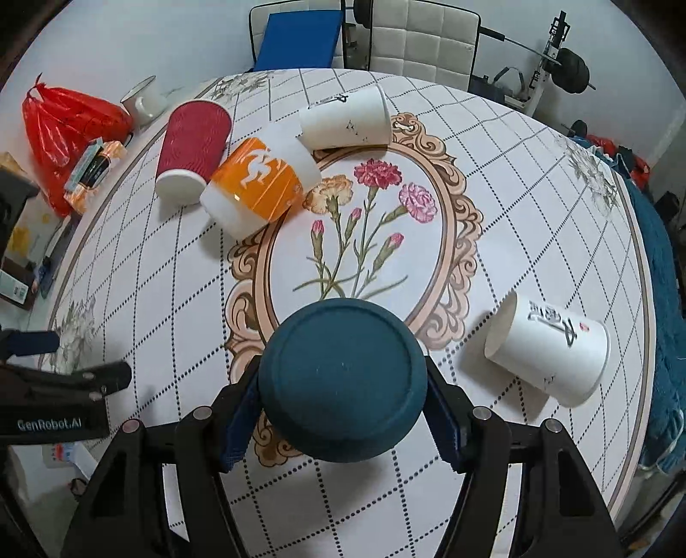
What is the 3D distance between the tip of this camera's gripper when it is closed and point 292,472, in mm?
112

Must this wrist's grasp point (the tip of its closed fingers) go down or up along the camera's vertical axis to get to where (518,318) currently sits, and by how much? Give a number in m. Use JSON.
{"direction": "up", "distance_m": 0.019}

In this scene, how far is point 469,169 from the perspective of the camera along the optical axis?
0.250m

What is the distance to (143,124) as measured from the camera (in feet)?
1.188

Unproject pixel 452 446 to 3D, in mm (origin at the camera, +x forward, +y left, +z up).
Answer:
(68, -36, -49)

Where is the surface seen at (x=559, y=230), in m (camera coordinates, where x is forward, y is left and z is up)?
(0.218, -0.250, 0.069)

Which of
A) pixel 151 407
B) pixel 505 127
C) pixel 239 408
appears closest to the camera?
pixel 239 408

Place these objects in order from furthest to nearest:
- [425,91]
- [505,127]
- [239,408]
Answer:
[425,91] > [505,127] > [239,408]

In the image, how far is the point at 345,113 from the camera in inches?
8.46

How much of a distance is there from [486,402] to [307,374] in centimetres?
16.0

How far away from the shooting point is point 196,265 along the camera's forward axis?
0.753 ft

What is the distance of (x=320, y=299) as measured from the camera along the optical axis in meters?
0.210

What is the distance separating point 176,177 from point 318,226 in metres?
0.155

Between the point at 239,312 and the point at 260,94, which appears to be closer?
the point at 239,312

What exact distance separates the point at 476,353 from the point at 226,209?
0.740ft

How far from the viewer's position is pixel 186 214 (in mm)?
254

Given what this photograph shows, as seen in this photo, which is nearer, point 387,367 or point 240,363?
point 387,367

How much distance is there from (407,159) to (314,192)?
10.9cm

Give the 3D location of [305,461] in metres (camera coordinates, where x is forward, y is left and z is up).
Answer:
(0.167, 0.026, -0.126)

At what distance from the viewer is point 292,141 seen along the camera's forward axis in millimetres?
177

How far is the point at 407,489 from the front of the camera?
0.153 metres

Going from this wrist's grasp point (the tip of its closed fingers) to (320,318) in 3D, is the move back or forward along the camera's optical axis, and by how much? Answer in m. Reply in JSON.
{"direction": "back", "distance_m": 0.026}

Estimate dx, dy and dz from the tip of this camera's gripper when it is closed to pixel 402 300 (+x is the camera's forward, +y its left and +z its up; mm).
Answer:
(76, -48, 29)

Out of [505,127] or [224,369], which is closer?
[224,369]

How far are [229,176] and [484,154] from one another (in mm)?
287

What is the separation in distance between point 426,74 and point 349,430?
1.140 meters

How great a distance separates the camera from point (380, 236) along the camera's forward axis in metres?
0.225
